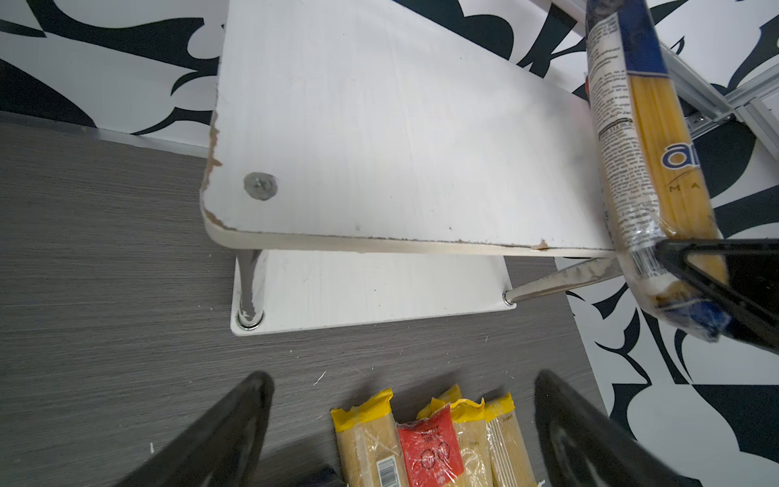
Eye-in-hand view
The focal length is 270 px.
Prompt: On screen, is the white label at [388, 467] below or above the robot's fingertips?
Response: below

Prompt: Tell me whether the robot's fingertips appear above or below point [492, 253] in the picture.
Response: below

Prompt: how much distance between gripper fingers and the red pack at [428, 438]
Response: 363mm

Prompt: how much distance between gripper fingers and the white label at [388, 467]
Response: 349mm

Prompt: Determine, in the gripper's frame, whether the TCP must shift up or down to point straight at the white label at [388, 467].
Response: down

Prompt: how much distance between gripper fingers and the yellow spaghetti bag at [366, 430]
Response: 339mm

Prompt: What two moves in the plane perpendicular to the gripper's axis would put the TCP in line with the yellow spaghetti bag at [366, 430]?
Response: 42mm left / 299mm down

